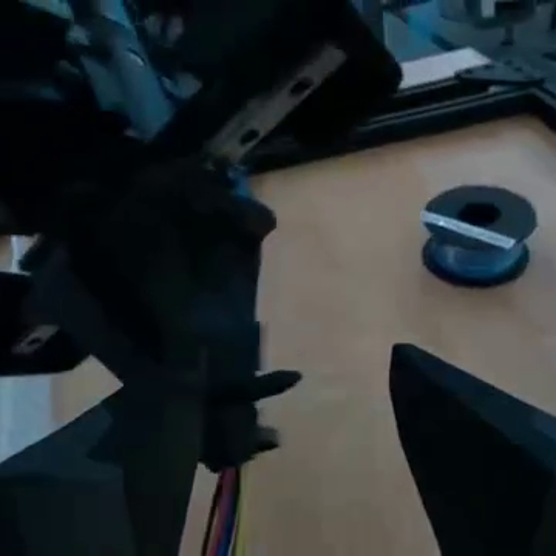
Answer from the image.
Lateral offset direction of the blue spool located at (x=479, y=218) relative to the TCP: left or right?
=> Relative to the end effector, the blue spool located at (x=479, y=218) falls on the right.
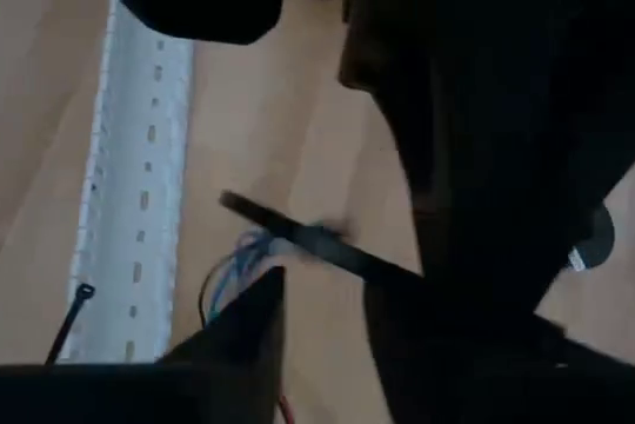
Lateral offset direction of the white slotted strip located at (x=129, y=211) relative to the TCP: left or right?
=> Relative to the end effector, the white slotted strip located at (x=129, y=211) falls on the left.
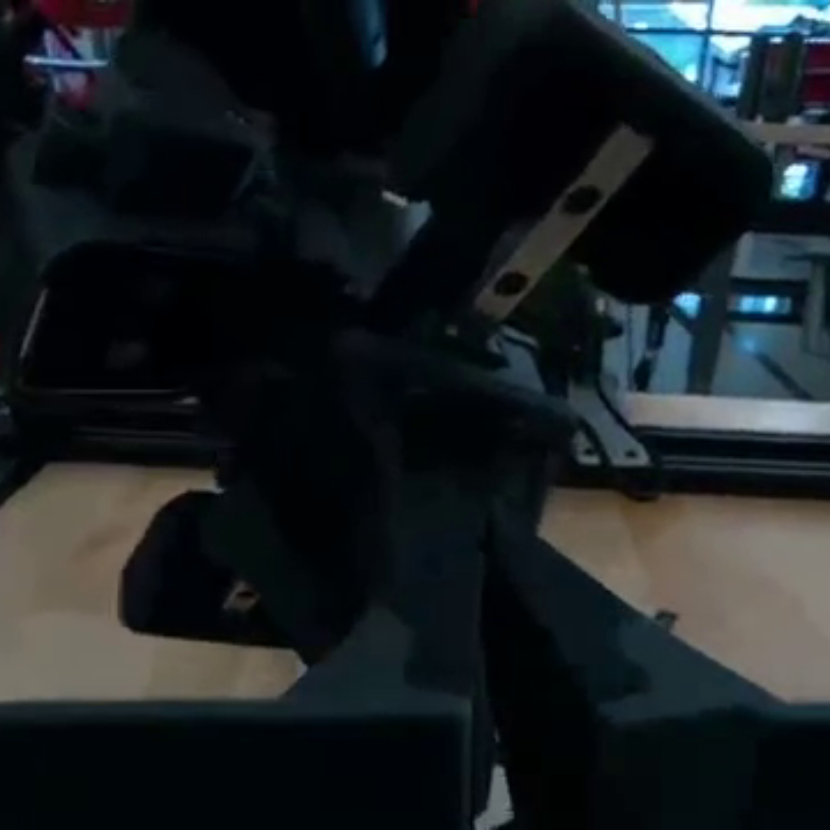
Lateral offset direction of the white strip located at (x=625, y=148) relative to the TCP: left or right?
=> Relative to the end effector, the white strip located at (x=625, y=148) falls on the right.
